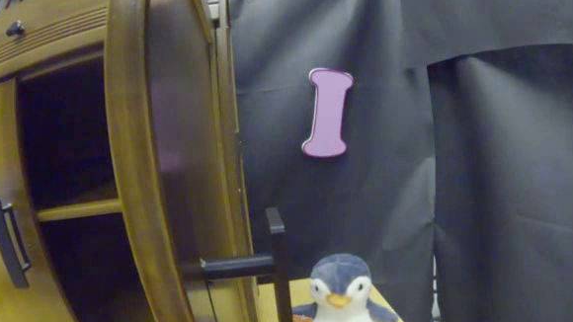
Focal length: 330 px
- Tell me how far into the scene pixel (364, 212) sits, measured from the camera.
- The camera is 102.6 centimetres from pixel (364, 212).
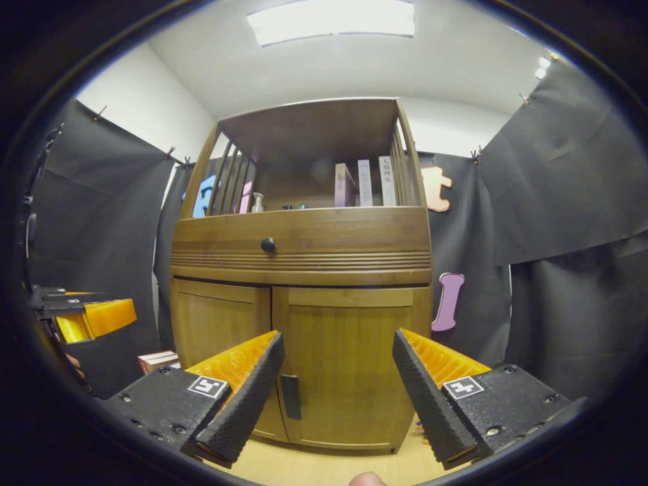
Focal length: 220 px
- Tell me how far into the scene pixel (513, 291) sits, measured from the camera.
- The camera is 68.2 centimetres from pixel (513, 291).
